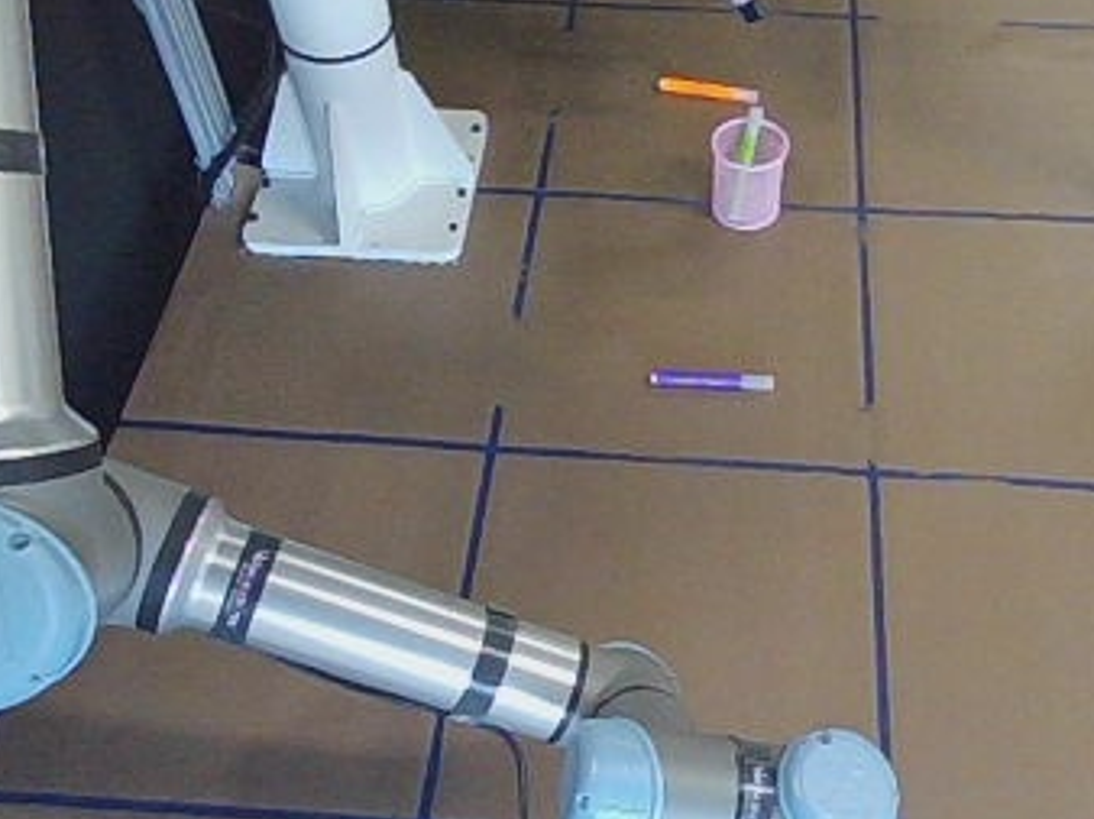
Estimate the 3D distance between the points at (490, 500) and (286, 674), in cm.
26.3
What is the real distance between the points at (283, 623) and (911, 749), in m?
0.573
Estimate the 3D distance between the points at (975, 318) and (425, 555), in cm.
67.5
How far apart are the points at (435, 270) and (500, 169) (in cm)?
19.2
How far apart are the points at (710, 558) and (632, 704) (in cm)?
42.1
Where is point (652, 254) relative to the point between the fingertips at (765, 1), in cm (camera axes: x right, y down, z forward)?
-12.8, 27.1, 7.3
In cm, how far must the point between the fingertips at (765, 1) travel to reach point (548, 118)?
34.5
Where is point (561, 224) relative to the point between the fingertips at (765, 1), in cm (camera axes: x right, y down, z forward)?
-23.8, 23.1, 9.9
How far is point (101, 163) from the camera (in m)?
1.390
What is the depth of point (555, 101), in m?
1.589
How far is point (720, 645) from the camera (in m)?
1.123
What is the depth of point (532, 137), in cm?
154.8
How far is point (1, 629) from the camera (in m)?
0.576
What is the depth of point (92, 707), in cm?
108.7
